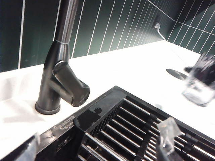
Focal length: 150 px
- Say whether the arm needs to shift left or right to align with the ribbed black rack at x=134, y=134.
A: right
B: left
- A
